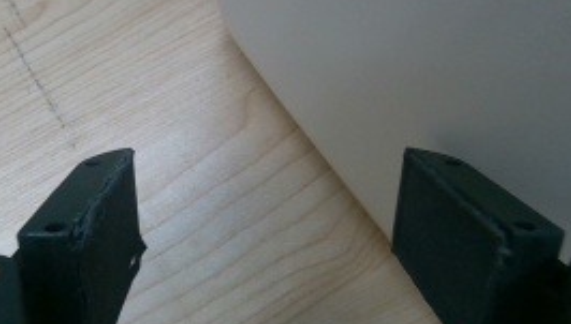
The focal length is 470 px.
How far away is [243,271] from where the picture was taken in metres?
0.162

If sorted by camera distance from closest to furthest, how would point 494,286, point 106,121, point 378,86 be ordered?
point 494,286 < point 378,86 < point 106,121

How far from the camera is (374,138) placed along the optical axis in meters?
0.137

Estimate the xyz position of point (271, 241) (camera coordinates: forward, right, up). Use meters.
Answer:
(0.168, -0.005, -0.029)

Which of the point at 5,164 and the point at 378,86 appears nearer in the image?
the point at 378,86

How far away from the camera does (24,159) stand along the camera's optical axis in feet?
0.576

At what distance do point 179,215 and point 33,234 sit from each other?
9.9cm

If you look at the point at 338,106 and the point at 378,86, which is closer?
the point at 378,86

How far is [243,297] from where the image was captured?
0.158m

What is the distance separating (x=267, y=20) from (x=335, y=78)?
0.043 metres

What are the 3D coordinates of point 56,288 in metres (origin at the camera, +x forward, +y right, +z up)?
(0.073, -0.038, -0.021)

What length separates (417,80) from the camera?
0.336 ft

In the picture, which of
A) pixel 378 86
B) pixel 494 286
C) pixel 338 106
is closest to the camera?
pixel 494 286

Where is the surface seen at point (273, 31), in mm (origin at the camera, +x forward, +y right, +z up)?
(166, -5, 45)

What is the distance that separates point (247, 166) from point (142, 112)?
50 millimetres

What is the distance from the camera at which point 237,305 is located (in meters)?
0.157

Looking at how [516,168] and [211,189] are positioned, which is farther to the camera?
[211,189]

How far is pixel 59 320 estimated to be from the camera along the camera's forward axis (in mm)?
74

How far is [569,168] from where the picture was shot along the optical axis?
0.083m

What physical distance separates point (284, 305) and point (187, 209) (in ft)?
0.164

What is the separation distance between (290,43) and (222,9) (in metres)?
0.050

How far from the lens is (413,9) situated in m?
0.094

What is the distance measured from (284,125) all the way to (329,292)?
68mm
